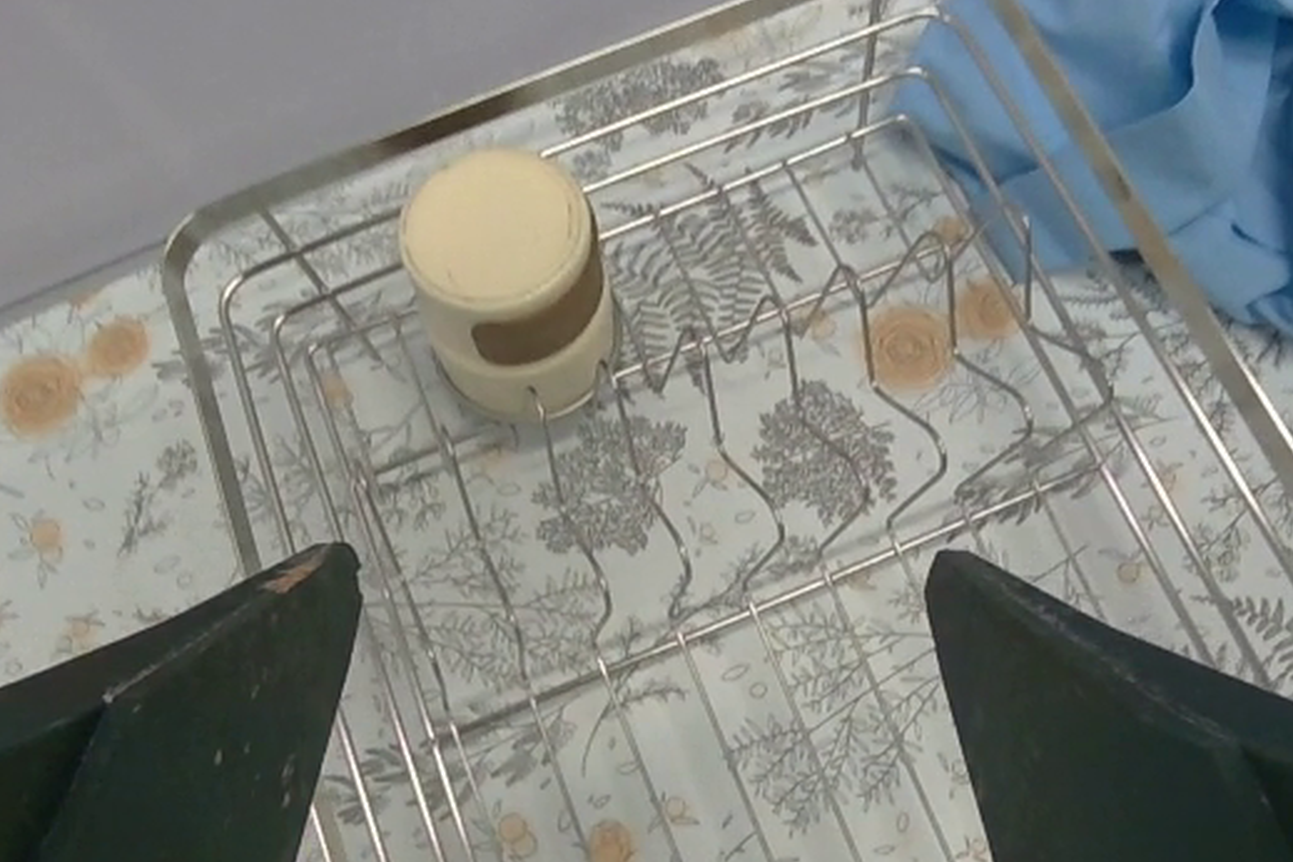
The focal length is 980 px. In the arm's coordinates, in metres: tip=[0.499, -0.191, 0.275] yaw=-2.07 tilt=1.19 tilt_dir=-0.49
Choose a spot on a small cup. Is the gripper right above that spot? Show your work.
Small cup: pixel (502, 255)
Going straight down, the gripper lands at: (670, 691)
Offset right in the picture ≈ -0.053 m
Offset up in the picture ≈ 0.131 m
Picture right, in the arm's axes = (cos(yaw), sin(yaw)) = (cos(-2.07), sin(-2.07)) = (-0.479, -0.878)
Picture up, in the arm's axes = (-sin(yaw), cos(yaw)) = (0.878, -0.479)
Move = offset right × picture right + offset up × picture up = -0.053 × (-0.479, -0.878) + 0.131 × (0.878, -0.479) = (0.140, -0.016) m
Target = tip + move = (0.499, -0.191) + (0.140, -0.016) = (0.639, -0.207) m
Length of the move = √(0.140² + (-0.016)²) = 0.141 m
Lined up (within 0.02 m)? 0.141 ≥ 0.02, so no
